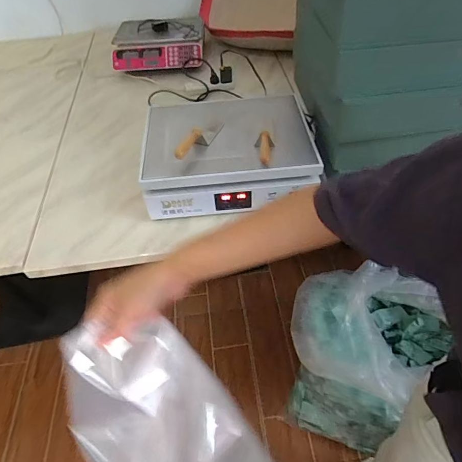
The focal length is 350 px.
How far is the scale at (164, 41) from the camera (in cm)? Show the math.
Edge pixels: (111, 46), (204, 40)
Physical size ≈ 36.5 cm
Size in pixels = √((204 - 111)² + (46 - 40)²) = 93 px
Distance from the camera = focal length × physical size / size in pixels = 350 × 36.5 / 93 = 137.4 cm
